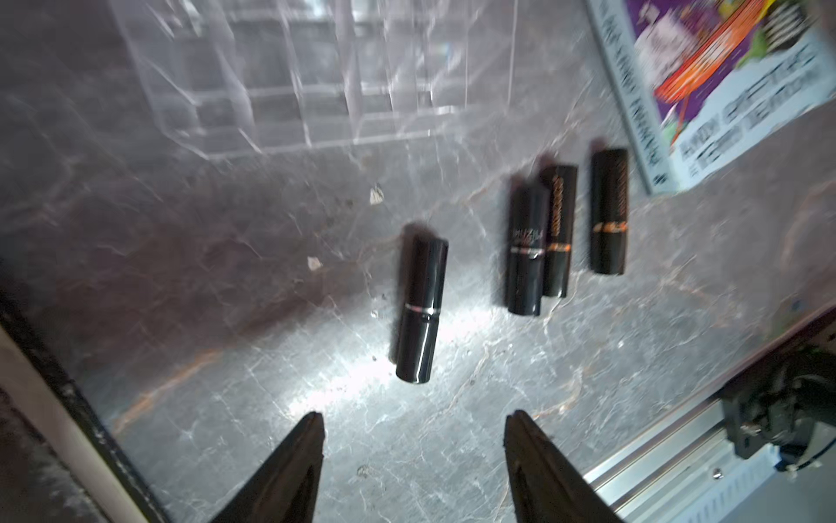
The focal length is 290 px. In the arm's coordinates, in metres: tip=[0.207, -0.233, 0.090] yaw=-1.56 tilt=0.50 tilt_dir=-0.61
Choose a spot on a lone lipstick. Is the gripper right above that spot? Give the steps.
Lone lipstick: pixel (420, 313)
Where the gripper would land: (373, 343)
Error right in the picture ≈ 0.022 m
Error up in the picture ≈ 0.019 m
Picture right, in the arm's axes = (cos(yaw), sin(yaw)) = (cos(-1.56), sin(-1.56)) = (0.011, -1.000)
Picture up, in the arm's axes = (-sin(yaw), cos(yaw)) = (1.000, 0.011)
Move = error right · picture right + error up · picture up = 0.022 · (0.011, -1.000) + 0.019 · (1.000, 0.011) = (0.019, -0.022) m
New position = tip + move = (0.207, -0.233) + (0.019, -0.022) = (0.226, -0.255) m
Distance to move = √(0.019² + (-0.022)²) = 0.029 m
Lined up (within 0.02 m)? 0.029 ≥ 0.02, so no
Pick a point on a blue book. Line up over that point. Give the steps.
Blue book: pixel (724, 90)
Where the gripper would land: (373, 343)
Error right in the picture ≈ 0.239 m
Error up in the picture ≈ 0.150 m
Picture right, in the arm's axes = (cos(yaw), sin(yaw)) = (cos(-1.56), sin(-1.56)) = (0.011, -1.000)
Picture up, in the arm's axes = (-sin(yaw), cos(yaw)) = (1.000, 0.011)
Move = error right · picture right + error up · picture up = 0.239 · (0.011, -1.000) + 0.150 · (1.000, 0.011) = (0.153, -0.237) m
New position = tip + move = (0.207, -0.233) + (0.153, -0.237) = (0.360, -0.470) m
Distance to move = √(0.153² + (-0.237)²) = 0.282 m
Lined up before the move (within 0.02 m)? 0.282 ≥ 0.02, so no
